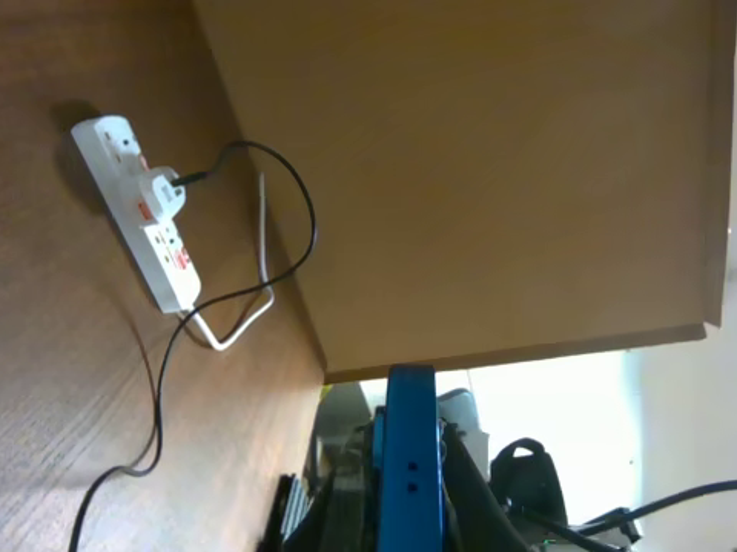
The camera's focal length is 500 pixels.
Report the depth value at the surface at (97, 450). Around 0.43 m.
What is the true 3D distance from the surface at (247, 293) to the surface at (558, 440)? Around 3.00 m.
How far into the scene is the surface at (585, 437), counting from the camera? Around 3.14 m.
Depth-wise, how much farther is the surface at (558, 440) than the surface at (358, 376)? Around 2.10 m.
